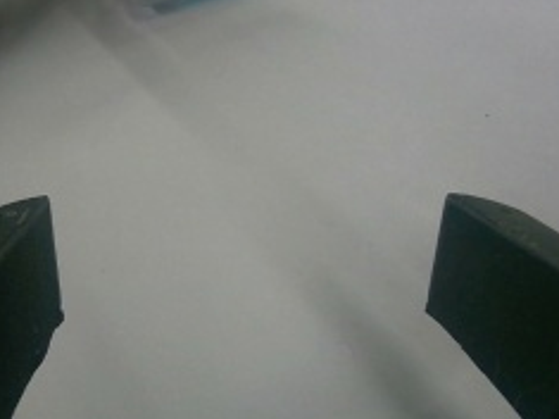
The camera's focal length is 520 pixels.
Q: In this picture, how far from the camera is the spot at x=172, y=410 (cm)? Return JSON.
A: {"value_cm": 15.6}
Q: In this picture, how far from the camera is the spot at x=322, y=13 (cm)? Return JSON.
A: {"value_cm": 22.1}
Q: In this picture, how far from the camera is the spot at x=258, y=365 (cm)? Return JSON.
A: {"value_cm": 15.7}
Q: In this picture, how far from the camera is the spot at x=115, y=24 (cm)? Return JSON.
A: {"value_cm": 25.8}
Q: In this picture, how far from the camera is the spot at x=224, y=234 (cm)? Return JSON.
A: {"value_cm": 18.2}
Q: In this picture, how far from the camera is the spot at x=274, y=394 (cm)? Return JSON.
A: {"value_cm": 15.1}
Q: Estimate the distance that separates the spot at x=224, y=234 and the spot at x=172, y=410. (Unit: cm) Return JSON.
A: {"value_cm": 6.2}
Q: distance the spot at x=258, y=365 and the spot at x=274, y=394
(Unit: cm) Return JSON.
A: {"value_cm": 1.0}
